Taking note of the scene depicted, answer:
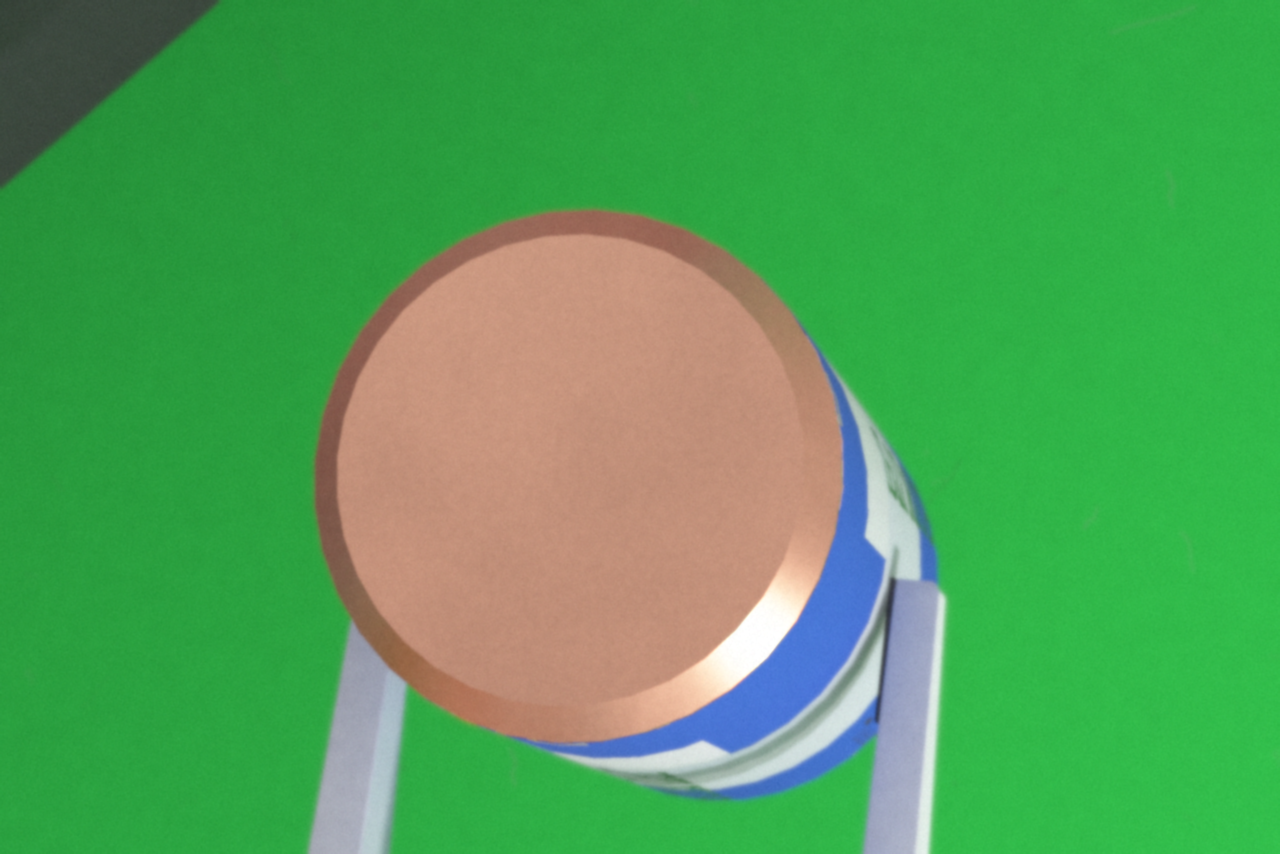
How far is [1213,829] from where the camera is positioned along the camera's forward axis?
28.73 inches

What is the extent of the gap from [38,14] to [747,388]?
259 mm

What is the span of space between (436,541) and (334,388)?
25 millimetres

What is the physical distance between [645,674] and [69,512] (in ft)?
1.054

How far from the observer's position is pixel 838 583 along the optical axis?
0.452m

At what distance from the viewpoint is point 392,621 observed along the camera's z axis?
0.442m

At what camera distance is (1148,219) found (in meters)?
0.741

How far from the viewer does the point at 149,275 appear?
0.739 metres

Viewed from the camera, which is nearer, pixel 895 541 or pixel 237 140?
pixel 895 541

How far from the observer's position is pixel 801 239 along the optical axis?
74.0 cm

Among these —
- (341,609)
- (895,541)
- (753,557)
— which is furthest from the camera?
(341,609)

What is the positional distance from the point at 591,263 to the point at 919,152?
0.305 metres

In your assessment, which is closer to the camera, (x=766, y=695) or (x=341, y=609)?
(x=766, y=695)

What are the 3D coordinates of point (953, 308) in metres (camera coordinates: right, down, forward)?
(0.064, -0.024, 0.739)

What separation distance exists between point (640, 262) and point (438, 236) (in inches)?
11.79

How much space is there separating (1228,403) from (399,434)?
327 mm

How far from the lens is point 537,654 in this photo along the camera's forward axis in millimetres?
438

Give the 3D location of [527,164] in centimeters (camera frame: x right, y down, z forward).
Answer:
(-2.3, -5.4, 74.1)

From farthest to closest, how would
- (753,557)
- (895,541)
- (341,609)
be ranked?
(341,609), (895,541), (753,557)

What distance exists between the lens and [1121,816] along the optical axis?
73.0 cm

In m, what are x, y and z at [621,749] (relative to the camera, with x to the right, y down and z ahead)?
(-0.002, 0.040, 0.452)

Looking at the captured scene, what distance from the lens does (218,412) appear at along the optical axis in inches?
29.00
